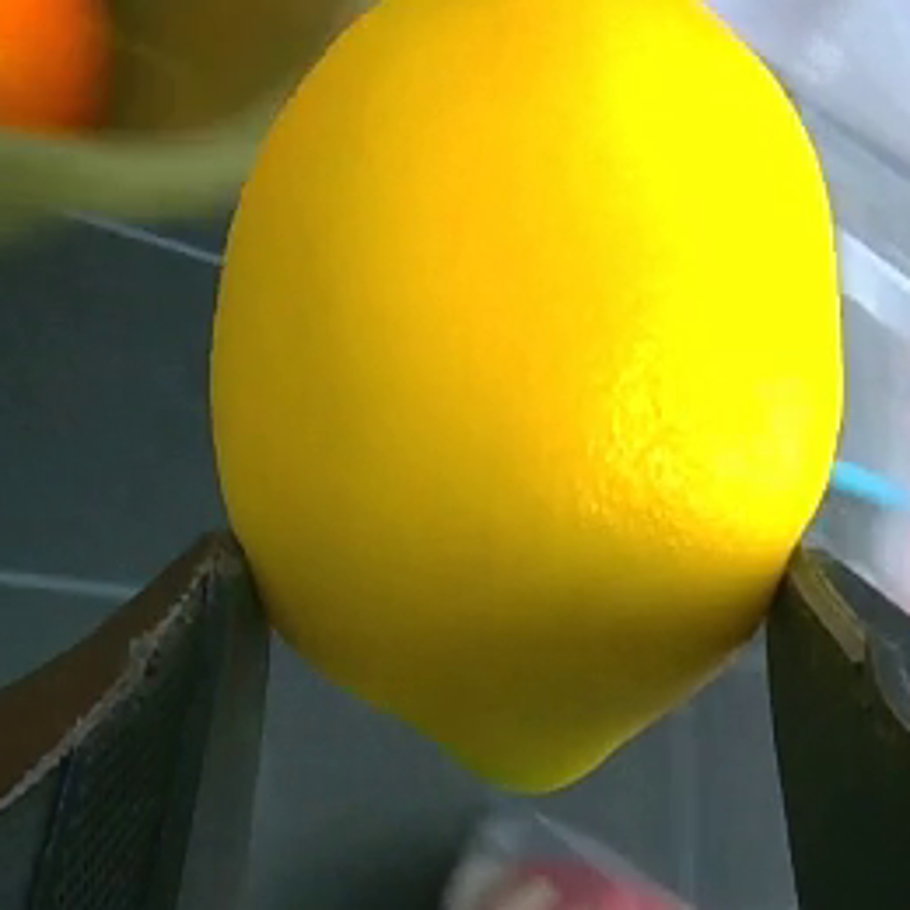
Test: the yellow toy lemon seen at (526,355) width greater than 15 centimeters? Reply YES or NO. NO
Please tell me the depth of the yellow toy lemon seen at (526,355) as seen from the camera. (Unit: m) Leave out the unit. 0.121
